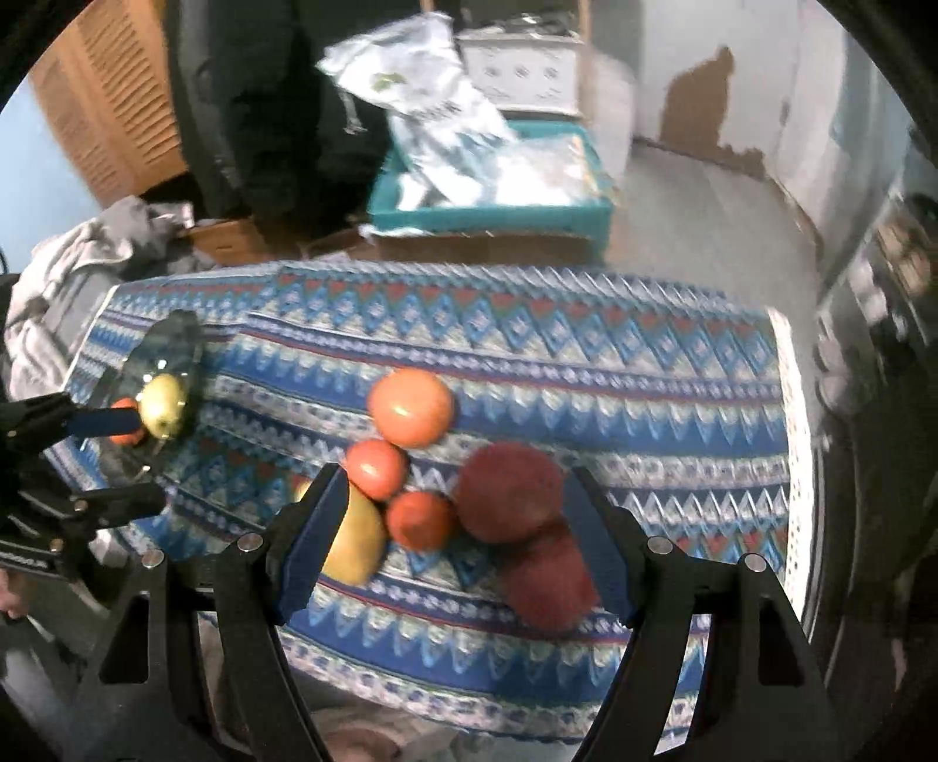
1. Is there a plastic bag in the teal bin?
Yes, there is.
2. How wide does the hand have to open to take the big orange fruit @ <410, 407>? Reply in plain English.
The breadth of the big orange fruit @ <410, 407> is about 2.5 inches.
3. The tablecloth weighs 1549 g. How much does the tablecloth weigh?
1549 g
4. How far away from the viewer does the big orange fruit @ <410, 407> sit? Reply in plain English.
The camera depth at the big orange fruit @ <410, 407> is 10.4 inches.
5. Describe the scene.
Several round fruits in orange, red and yellow lie on a table covered with a blue patterned cloth, with dark gripper fingers in the foreground. A clear dish holding more fruit sits at the left. Behind the table are a teal bin with a plastic bag, dark hanging fabric and a pale floor.
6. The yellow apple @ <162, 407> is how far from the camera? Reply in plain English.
The distance from the camera to the yellow apple @ <162, 407> comes out to 11.5 inches.
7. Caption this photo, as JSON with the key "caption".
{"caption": "Gripper reaching over fruit on a patterned tablecloth"}
